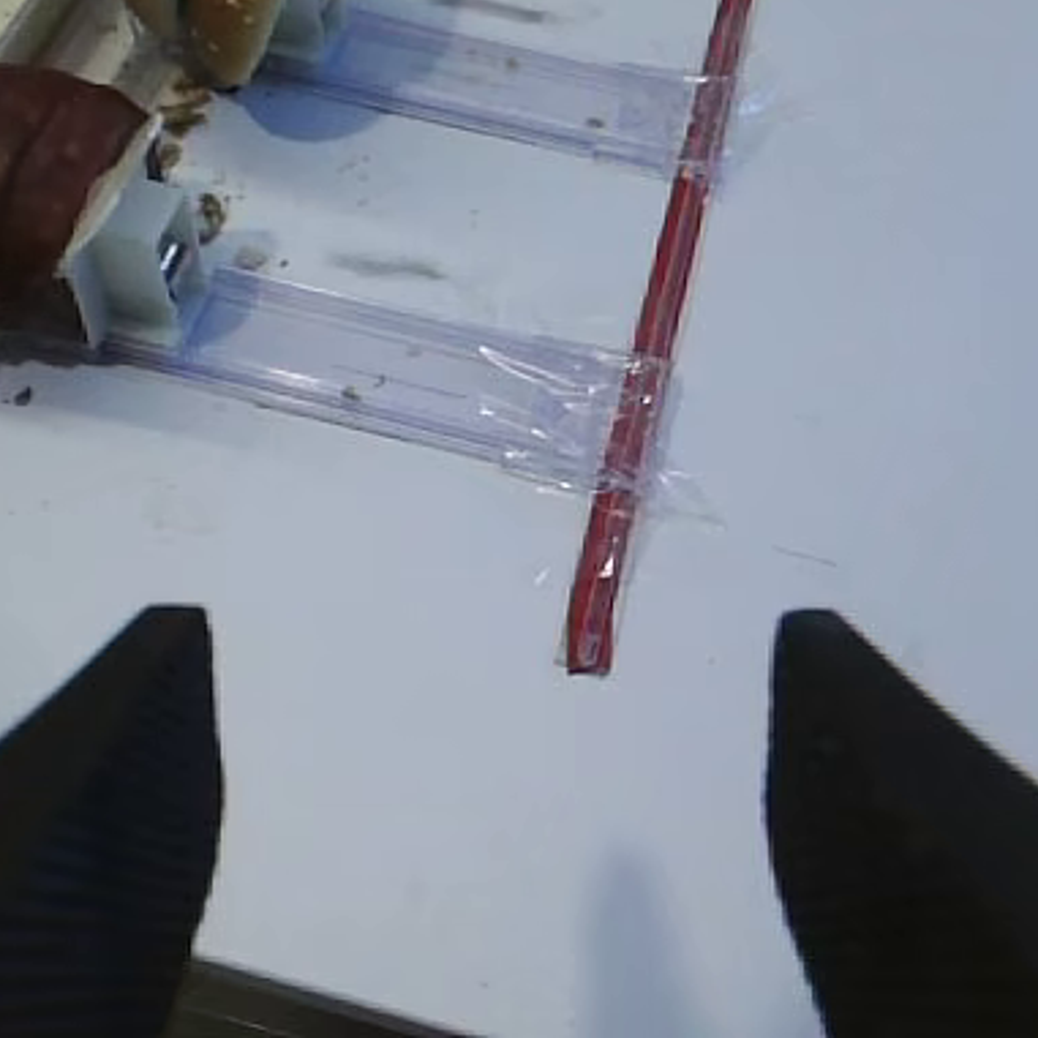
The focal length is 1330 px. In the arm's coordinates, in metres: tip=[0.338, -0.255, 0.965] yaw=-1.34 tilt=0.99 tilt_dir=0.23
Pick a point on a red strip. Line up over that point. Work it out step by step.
Red strip: at (685, 208)
Where the gripper would land: (476, 952)
Error right in the picture: about 0.056 m
Error up in the picture: about 0.189 m
Picture right, in the arm's axes = (cos(yaw), sin(yaw)) = (cos(-1.34), sin(-1.34)) = (0.229, -0.973)
Picture up, in the arm's axes = (-sin(yaw), cos(yaw)) = (0.973, 0.229)
Move = error right * picture right + error up * picture up = 0.056 * (0.229, -0.973) + 0.189 * (0.973, 0.229) = (0.197, -0.011) m
Target = tip + move = (0.338, -0.255) + (0.197, -0.011) = (0.535, -0.266) m
Length of the move = sqrt(0.197^2 + (-0.011)^2) = 0.197 m
Lined up before moving (within 0.02 m)? 0.197 >= 0.02, so no
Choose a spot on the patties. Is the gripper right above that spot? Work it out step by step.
Patties: at (9, 227)
Where the gripper would land: (476, 952)
Error right in the picture: about -0.100 m
Error up in the picture: about 0.131 m
Picture right, in the arm's axes = (cos(yaw), sin(yaw)) = (cos(-1.34), sin(-1.34)) = (0.229, -0.973)
Picture up, in the arm's axes = (-sin(yaw), cos(yaw)) = (0.973, 0.229)
Move = error right * picture right + error up * picture up = -0.100 * (0.229, -0.973) + 0.131 * (0.973, 0.229) = (0.105, 0.127) m
Target = tip + move = (0.338, -0.255) + (0.105, 0.127) = (0.443, -0.128) m
Length of the move = sqrt(0.105^2 + 0.127^2) = 0.165 m
Lined up (within 0.02 m)? 0.165 >= 0.02, so no
